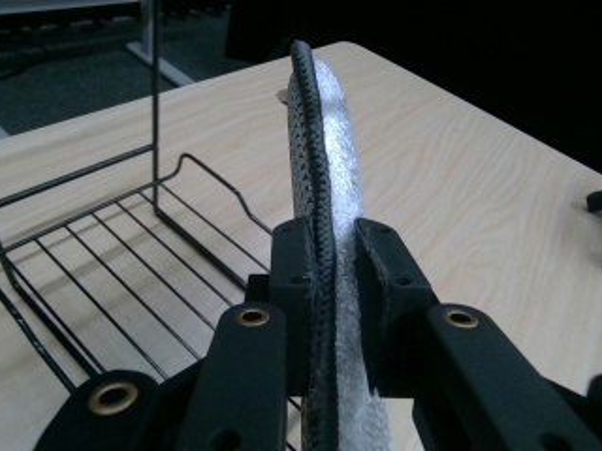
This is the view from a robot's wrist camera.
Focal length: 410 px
Prompt: Quick one: depth of point x=31, y=404?
Response: 20.2 centimeters

Prompt: How far away does point x=565, y=339 sit from the point where this was shot?
Response: 32.9 centimeters

Prompt: What distance is point x=330, y=198 from the camera at?
Response: 10.8 centimeters

Prompt: Between point x=535, y=226 and point x=117, y=179, what's closest to the camera?
Response: Point x=117, y=179

Prompt: In this picture, how far from the camera is point x=358, y=83?
Response: 57.0 centimeters

Prompt: What depth would a depth sensor at the camera report for point x=279, y=286?
Response: 7.7 centimeters

